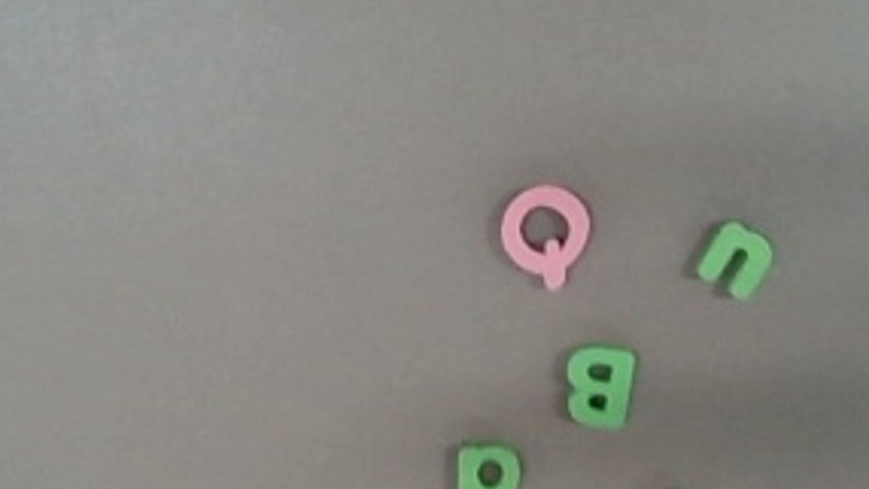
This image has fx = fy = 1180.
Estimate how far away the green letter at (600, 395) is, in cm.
46.3
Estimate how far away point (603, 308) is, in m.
0.459
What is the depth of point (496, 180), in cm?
44.5
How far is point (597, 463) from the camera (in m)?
0.477
